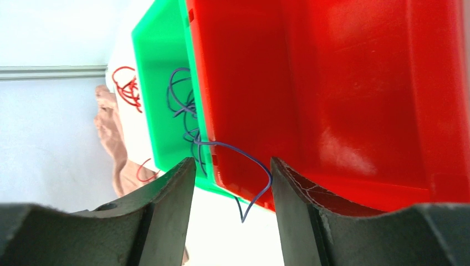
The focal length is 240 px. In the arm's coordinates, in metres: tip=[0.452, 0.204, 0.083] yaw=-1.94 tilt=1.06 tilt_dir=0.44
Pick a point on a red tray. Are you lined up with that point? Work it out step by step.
Red tray: at (333, 77)
Going straight down, the gripper lands at: (231, 160)
Offset right in the image ≈ 0.020 m
Offset up in the image ≈ 0.051 m
Image right, in the arm's axes = (cos(yaw), sin(yaw)) = (cos(-1.94), sin(-1.94)) = (-0.361, -0.933)
Image up, in the arm's axes = (-sin(yaw), cos(yaw)) = (0.933, -0.361)
Move = offset right × image right + offset up × image up = 0.020 × (-0.361, -0.933) + 0.051 × (0.933, -0.361) = (0.040, -0.037) m
New position = tip + move = (0.452, 0.204) + (0.040, -0.037) = (0.492, 0.167) m
Length of the move = √(0.040² + (-0.037)²) = 0.054 m
Lined up (within 0.02 m)? 0.054 ≥ 0.02, so no
